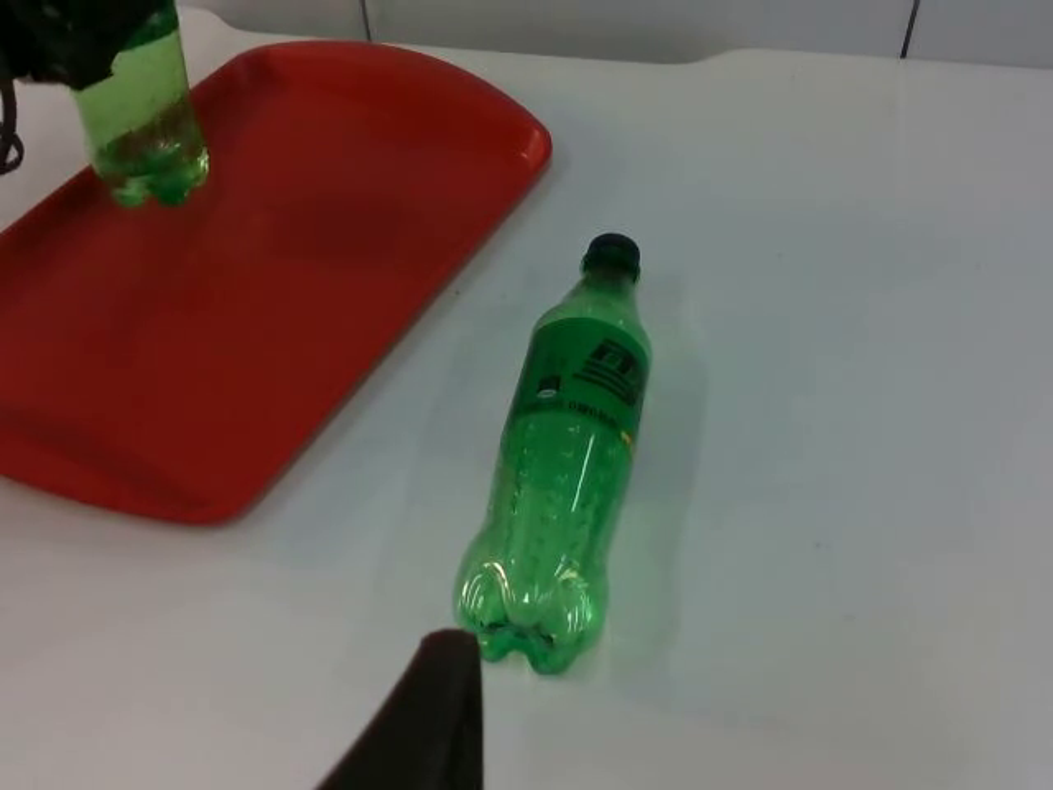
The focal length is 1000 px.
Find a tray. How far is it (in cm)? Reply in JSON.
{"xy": [185, 344], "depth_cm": 55.3}
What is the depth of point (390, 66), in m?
0.678
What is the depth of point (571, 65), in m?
0.724
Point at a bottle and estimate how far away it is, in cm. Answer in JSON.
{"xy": [532, 580], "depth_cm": 40.0}
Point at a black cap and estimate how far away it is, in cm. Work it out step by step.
Pixel: (612, 250)
Endpoints: (588, 250), (638, 260)
Span in pixels = √((638 - 588)² + (260 - 250)²) = 51 px
Actual span ≈ 2.7 cm
Distance = focal length · actual span / span in pixels = 1000 · 2.7 / 51 = 52.9 cm
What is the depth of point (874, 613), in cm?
43.4
